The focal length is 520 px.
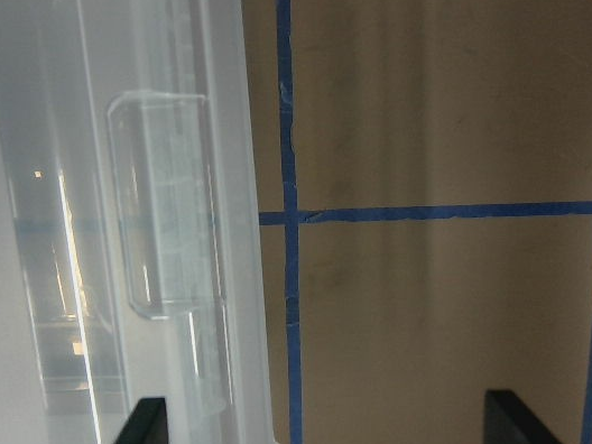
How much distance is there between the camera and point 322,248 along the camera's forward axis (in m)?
0.390

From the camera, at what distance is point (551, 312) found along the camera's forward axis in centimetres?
40.5

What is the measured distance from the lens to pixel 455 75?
36.7 cm

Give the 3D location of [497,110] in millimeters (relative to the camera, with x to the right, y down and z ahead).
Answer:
(143, -79, 373)

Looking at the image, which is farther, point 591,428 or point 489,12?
point 591,428

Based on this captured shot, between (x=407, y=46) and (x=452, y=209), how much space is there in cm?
12.1

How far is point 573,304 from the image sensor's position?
1.326 ft

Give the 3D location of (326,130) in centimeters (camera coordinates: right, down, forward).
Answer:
(2.2, -6.5, 37.2)

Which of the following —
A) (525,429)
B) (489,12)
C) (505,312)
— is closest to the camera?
(525,429)

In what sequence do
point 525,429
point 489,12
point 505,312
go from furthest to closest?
point 505,312 > point 489,12 > point 525,429

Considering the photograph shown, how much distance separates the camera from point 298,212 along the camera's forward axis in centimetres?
38.4

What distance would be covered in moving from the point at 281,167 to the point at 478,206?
14.7 centimetres

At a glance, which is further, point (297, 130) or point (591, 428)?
point (591, 428)

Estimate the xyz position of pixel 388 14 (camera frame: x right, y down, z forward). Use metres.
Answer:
(0.063, -0.142, 0.357)

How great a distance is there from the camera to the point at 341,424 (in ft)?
1.378

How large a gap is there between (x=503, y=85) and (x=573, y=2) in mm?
71

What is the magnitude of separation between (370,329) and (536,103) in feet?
0.668

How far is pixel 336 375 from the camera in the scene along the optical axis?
411 mm

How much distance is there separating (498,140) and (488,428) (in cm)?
27.6

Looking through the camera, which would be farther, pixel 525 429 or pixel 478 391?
pixel 478 391

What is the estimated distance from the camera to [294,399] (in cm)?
41.5

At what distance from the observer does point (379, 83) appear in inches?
14.43

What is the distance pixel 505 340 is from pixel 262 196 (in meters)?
0.218
